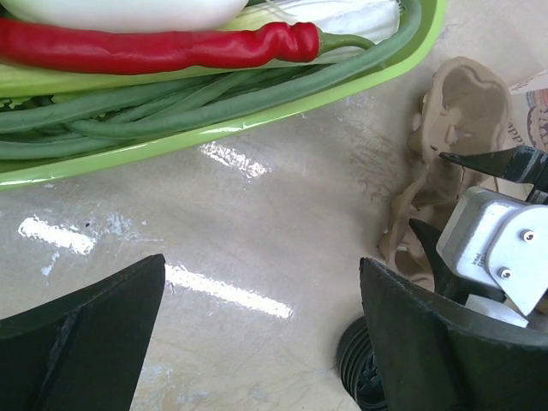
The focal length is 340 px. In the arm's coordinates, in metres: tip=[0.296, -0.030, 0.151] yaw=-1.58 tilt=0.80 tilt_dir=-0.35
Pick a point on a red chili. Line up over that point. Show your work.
Red chili: at (43, 46)
Spot straight below the gripper: (213, 221)
Error right in the image: about -0.095 m
Error up in the image: about 0.101 m
Image right, in the arm's axes = (cos(yaw), sin(yaw)) = (cos(-1.58), sin(-1.58)) = (-0.009, -1.000)
Image up, in the arm's axes = (-sin(yaw), cos(yaw)) = (1.000, -0.009)
Move = error right * image right + error up * image up = -0.095 * (-0.009, -1.000) + 0.101 * (1.000, -0.009) = (0.102, 0.094) m
Target = tip + move = (0.296, -0.030) + (0.102, 0.094) = (0.398, 0.064) m
Distance to move = sqrt(0.102^2 + 0.094^2) = 0.139 m
Lined up to begin with (within 0.02 m)? 0.139 >= 0.02, so no
